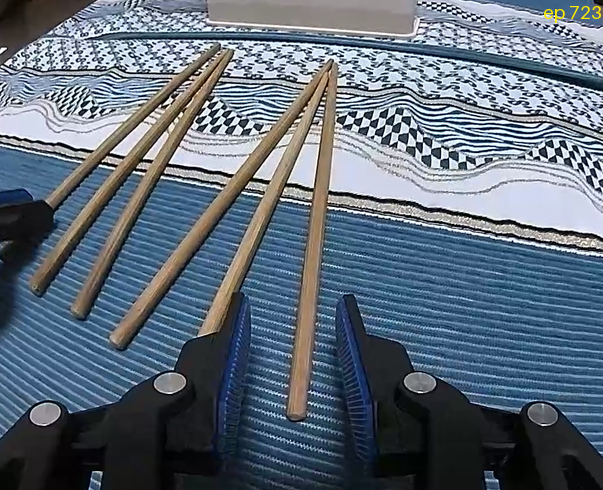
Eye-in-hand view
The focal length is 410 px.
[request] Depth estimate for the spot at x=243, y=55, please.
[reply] 300 mm
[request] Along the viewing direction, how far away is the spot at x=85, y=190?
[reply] 217 mm
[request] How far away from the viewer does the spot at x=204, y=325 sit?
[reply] 156 mm
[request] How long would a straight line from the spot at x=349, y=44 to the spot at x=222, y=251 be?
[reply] 212 mm
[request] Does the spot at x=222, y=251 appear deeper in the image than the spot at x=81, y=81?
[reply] no
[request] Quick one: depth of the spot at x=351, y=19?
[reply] 295 mm
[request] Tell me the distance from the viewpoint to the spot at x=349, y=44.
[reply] 300 mm
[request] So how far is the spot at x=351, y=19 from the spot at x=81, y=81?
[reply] 236 mm
